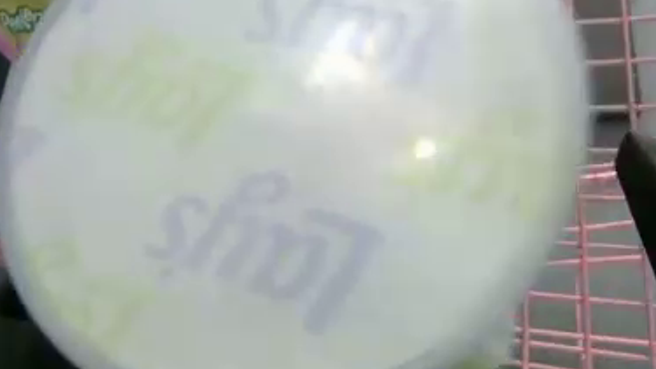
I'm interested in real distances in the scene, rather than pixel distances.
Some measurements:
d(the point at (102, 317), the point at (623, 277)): 0.855 m.
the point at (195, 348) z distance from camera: 0.059 m.
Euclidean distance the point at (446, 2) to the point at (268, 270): 0.036 m.
